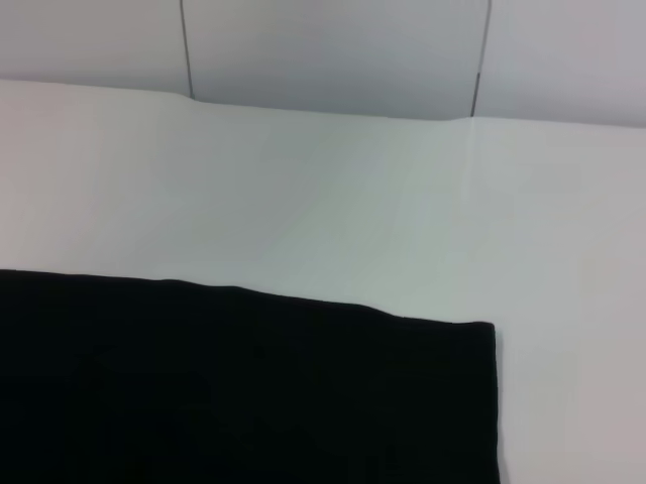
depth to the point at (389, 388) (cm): 38
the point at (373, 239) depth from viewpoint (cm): 53
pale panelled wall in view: yes
